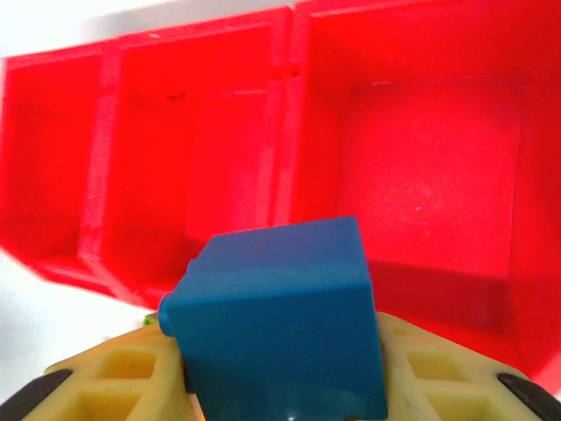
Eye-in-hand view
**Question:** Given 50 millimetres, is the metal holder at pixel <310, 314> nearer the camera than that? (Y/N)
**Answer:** Not found

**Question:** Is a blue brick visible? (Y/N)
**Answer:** Y

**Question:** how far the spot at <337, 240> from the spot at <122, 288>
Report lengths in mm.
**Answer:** 194 millimetres

